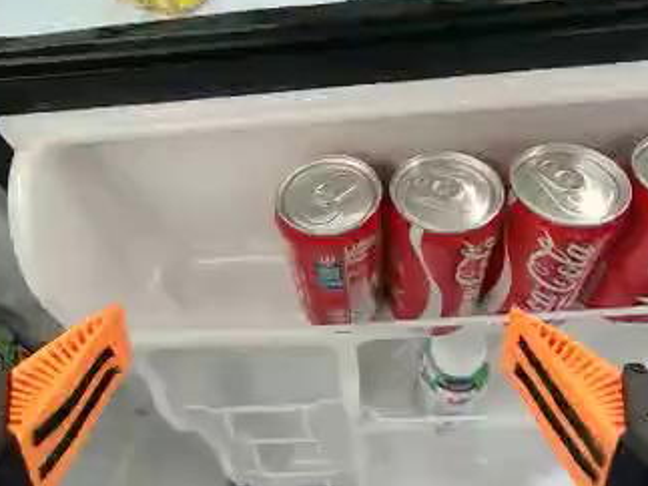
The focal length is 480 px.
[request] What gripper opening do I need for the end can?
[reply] 1.9in
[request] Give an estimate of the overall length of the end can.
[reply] 3.8in
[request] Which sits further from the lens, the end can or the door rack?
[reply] the door rack
